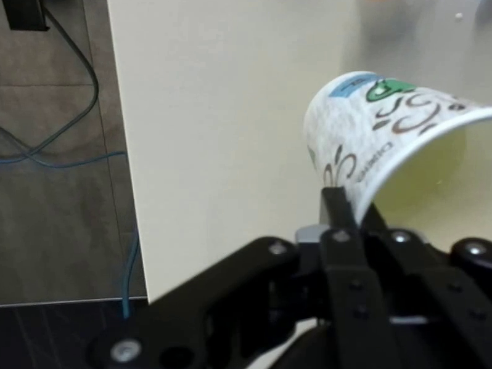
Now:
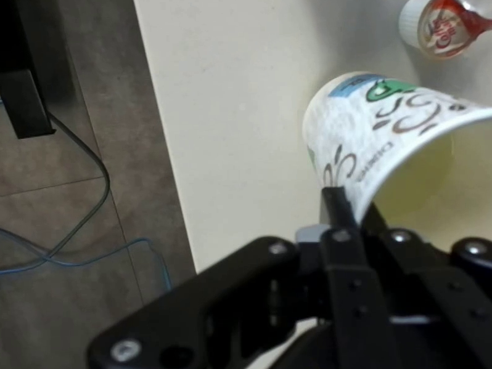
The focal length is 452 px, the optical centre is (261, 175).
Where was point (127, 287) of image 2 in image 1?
[102, 197]
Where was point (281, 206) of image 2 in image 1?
[217, 117]
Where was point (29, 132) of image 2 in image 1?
[22, 25]
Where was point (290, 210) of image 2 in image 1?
[225, 123]
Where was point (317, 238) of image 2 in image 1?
on the gripper
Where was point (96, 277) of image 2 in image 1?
[74, 182]
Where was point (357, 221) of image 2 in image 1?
on the gripper
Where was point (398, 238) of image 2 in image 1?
on the gripper
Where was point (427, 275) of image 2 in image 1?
on the gripper
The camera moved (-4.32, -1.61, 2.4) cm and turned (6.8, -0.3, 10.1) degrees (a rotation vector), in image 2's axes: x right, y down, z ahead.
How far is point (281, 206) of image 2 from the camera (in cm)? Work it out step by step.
In image 1: (217, 117)
Lens distortion: small
Corrected for the turn = (217, 117) rotated by (-6.8, 0.3, -10.1) degrees = (215, 179)
Shift in x = 215 - 281 = -66 px
Pixels from centre = 215 - 261 = -46 px
Depth = (focal length * move right - pixels from centre * move ahead) / shift = (452 * (-4.32) - (-46) * 2.4) / (-66) = (-1952.64 - (-110.4)) / (-66) = -1842.24 / (-66) = 27.9 cm
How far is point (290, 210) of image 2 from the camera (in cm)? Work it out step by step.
In image 1: (225, 123)
Lens distortion: small
Corrected for the turn = (225, 123) rotated by (-6.8, 0.3, -10.1) degrees = (224, 183)
Shift in x = 224 - 290 = -66 px
Pixels from centre = 224 - 261 = -37 px
Depth = (focal length * move right - pixels from centre * move ahead) / shift = (452 * (-4.32) - (-37) * 2.4) / (-66) = (-1952.64 - (-88.8)) / (-66) = -1863.84 / (-66) = 28.2 cm
